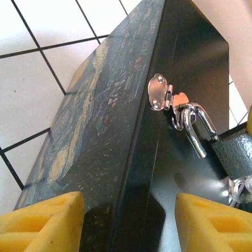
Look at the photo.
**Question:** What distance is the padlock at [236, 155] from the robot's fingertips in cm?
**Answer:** 7.3 centimeters

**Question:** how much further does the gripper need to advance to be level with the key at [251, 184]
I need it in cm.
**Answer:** 3.2 centimeters

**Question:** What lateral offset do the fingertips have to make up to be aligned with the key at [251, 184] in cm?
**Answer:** 7.7 centimeters right

